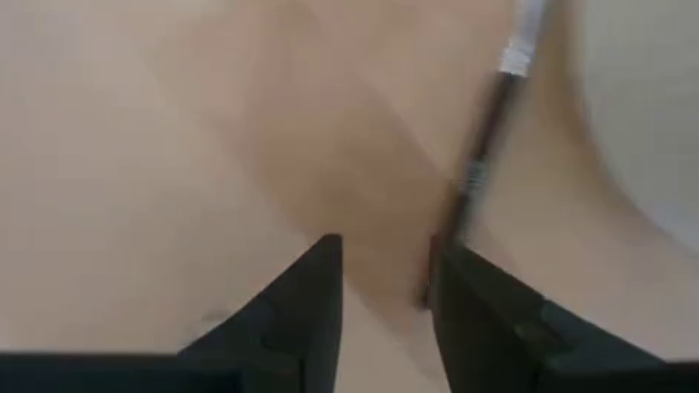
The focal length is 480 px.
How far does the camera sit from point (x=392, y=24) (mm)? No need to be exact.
149
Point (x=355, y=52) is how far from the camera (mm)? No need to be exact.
148
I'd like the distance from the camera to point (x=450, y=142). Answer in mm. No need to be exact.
154
